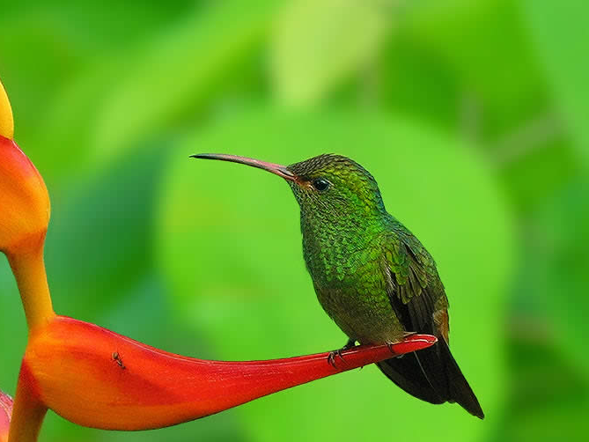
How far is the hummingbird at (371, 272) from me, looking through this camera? roughly 37 cm
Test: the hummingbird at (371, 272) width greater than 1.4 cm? yes
